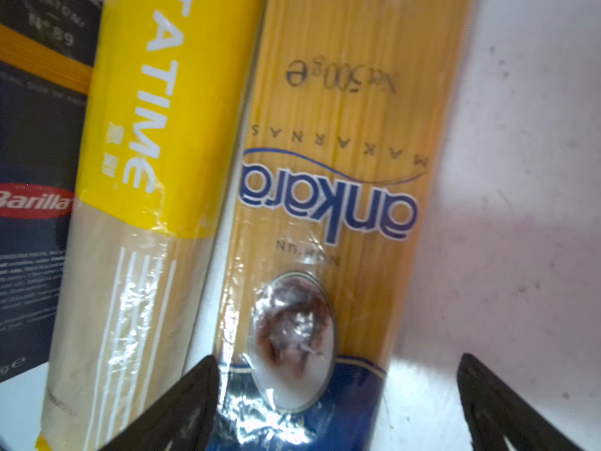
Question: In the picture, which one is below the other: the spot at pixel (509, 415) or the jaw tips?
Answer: the spot at pixel (509, 415)

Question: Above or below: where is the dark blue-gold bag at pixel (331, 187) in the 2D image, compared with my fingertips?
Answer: above

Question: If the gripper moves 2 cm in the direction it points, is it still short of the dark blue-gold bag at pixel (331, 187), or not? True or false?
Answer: true

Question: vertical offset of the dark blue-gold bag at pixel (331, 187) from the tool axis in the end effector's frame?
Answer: up: 5.4 cm

